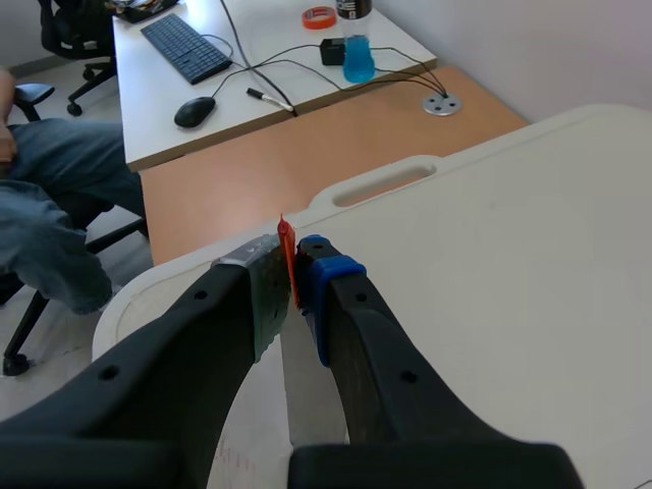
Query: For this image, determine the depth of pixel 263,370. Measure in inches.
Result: 10.6 inches
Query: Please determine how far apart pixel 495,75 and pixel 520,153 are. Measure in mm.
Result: 472 millimetres
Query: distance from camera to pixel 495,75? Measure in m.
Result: 0.748 metres
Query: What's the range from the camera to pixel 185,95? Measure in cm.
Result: 89.3 centimetres
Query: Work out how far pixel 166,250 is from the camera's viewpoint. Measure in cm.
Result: 65.7 centimetres
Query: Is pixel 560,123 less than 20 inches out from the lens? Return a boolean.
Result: True
